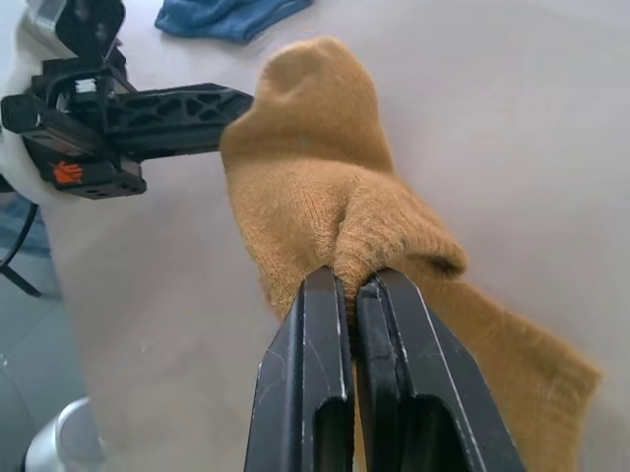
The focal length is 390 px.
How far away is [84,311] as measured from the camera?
246 millimetres

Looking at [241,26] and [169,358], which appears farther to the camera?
[241,26]

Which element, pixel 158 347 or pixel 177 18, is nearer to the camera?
pixel 158 347

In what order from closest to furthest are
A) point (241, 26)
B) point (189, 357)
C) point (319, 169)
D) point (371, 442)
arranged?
point (371, 442)
point (319, 169)
point (189, 357)
point (241, 26)

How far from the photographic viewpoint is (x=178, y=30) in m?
0.372

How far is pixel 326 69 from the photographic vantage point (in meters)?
0.152

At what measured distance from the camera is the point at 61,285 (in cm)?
26.4

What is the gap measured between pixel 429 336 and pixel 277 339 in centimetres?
2.6

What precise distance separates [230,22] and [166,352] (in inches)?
11.08

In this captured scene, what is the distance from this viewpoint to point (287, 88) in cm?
15.5

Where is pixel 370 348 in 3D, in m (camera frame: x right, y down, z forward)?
(0.010, 0.019, 0.065)

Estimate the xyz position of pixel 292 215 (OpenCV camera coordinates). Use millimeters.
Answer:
(-5, -6, 116)

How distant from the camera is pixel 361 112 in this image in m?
0.154

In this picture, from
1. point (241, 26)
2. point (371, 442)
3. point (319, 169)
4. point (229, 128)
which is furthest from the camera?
point (241, 26)

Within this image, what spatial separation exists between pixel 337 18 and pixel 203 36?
0.133 m

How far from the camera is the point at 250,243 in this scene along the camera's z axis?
0.124m

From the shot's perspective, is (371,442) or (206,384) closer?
(371,442)

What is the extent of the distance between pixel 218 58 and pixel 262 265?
0.916 feet

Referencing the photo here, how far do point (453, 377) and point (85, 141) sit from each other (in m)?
0.167

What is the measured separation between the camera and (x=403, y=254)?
9.4 centimetres

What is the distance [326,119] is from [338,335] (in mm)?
106

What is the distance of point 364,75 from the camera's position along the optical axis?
154mm

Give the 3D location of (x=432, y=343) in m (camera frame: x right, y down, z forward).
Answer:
(0.020, 0.018, 0.065)
